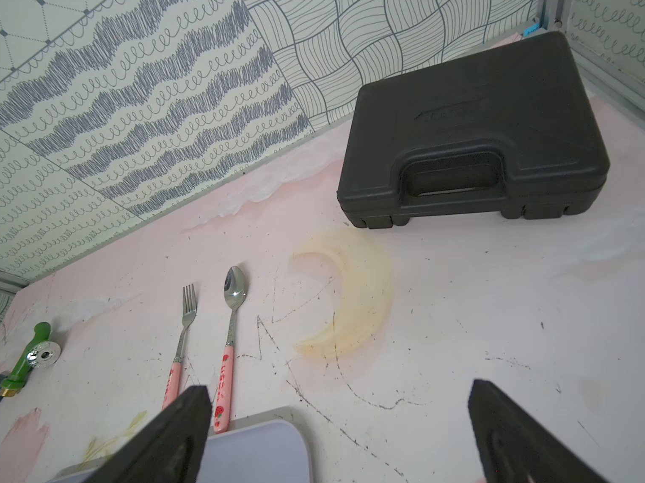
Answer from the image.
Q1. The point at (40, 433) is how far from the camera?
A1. ~42.4 centimetres

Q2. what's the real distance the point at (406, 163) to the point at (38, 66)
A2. ~52.2 centimetres

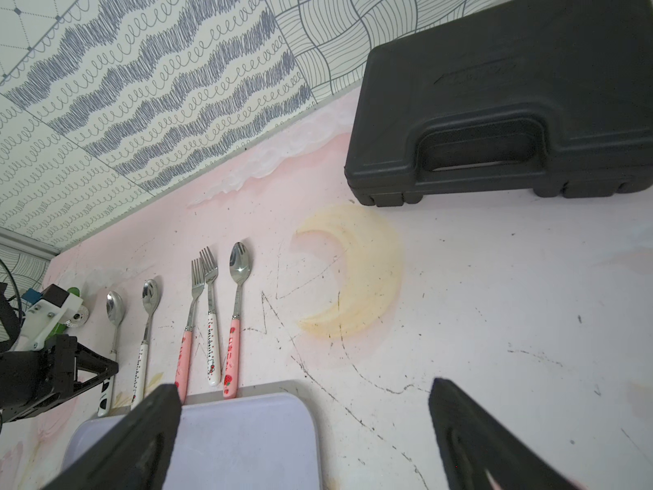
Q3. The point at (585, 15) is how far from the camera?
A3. ~24.8 centimetres

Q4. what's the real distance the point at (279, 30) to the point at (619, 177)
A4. ~41.0 centimetres

